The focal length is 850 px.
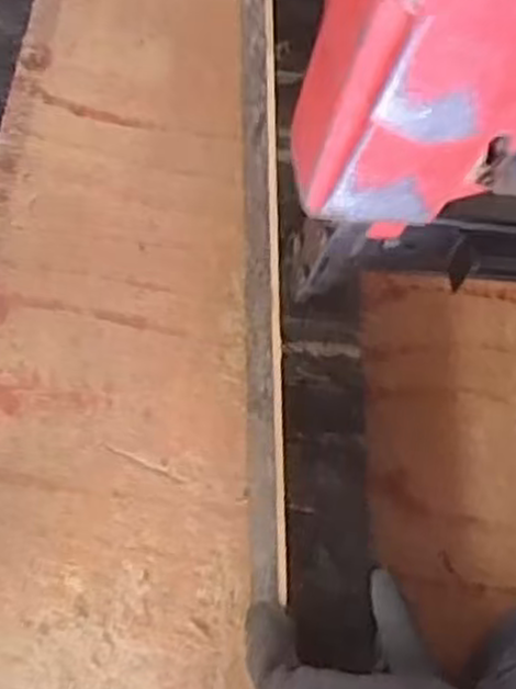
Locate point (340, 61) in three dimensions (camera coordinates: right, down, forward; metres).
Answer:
(0.028, -0.097, 0.296)

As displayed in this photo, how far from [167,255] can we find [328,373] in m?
0.14

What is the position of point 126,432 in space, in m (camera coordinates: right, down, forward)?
(-0.076, 0.051, 0.488)

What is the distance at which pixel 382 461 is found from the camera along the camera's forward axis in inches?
19.50

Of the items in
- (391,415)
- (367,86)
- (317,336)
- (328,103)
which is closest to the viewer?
(367,86)

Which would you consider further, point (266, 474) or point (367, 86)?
point (266, 474)

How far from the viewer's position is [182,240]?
20.46 inches

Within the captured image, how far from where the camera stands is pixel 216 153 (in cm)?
53.3

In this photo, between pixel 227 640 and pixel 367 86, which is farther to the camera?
pixel 227 640

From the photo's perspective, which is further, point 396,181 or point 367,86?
point 396,181

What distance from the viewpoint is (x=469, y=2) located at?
0.25 m

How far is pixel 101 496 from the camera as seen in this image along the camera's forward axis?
479 millimetres

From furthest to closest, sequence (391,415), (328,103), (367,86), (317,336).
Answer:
1. (391,415)
2. (317,336)
3. (328,103)
4. (367,86)

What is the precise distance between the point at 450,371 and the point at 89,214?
0.24m

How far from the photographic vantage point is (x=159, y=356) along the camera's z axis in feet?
1.64

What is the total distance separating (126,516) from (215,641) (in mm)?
85

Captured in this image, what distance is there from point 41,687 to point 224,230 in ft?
0.93

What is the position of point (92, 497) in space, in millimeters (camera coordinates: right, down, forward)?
(-95, 88, 479)

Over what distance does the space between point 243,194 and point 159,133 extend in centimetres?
6.6

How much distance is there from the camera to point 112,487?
48.1 cm

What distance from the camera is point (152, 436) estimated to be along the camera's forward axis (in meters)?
0.49

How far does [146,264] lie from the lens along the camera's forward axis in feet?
1.69

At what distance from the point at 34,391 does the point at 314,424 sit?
0.551ft
